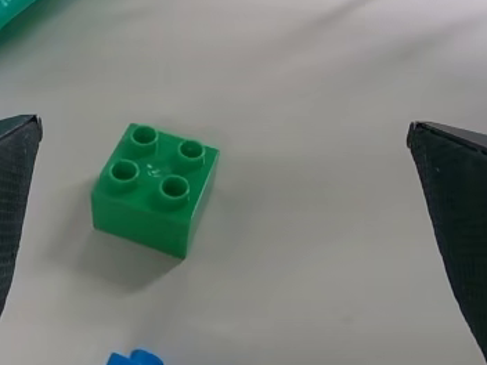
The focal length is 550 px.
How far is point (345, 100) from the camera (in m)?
0.22
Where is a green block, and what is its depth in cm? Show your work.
Pixel: (152, 187)
Edges: (133, 240), (170, 134)
Size in the image = √((170 − 133)² + (240 − 134)²) = 112 px
Physical size ≈ 3.6 cm
Depth = focal length × physical size ÷ size in the image = 550 × 3.6 ÷ 112 = 17.7 cm
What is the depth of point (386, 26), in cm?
26.6
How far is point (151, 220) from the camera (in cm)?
16.1
